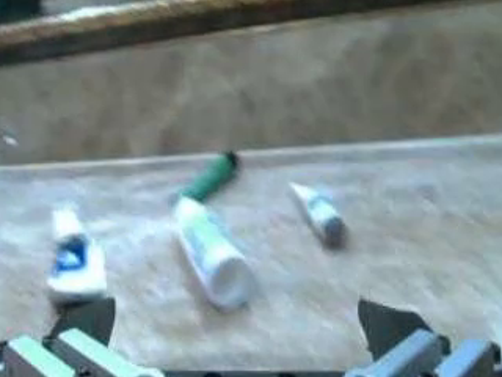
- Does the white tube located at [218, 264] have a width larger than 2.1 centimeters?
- Yep
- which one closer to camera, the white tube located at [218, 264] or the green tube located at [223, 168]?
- The white tube
